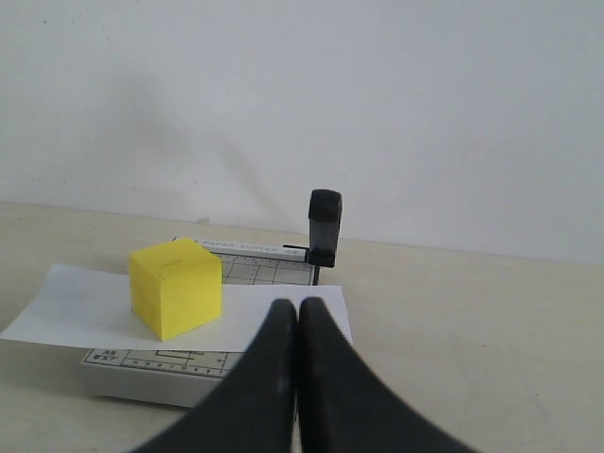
the cube at x=176, y=288 depth (from camera): 39.7 cm.
the paper at x=66, y=306 depth (from camera): 44.5 cm.
the point at x=430, y=247 depth (from camera): 68.8 cm.
the point at x=111, y=372 depth (from camera): 37.7 cm.
the point at x=413, y=232 depth (from camera): 68.2 cm.
